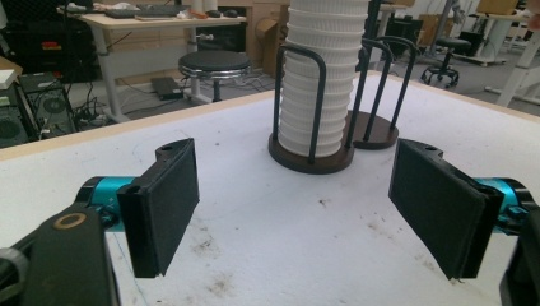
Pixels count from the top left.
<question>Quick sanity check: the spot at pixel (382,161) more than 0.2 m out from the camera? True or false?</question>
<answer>true</answer>
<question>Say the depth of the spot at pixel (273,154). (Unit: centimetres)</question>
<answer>about 33.3 cm</answer>
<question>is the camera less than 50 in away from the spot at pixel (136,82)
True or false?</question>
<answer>false</answer>
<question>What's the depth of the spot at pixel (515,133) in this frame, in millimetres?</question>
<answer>about 449 mm</answer>
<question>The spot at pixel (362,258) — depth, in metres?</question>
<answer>about 0.219 m</answer>
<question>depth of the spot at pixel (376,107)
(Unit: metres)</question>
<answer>about 0.341 m</answer>
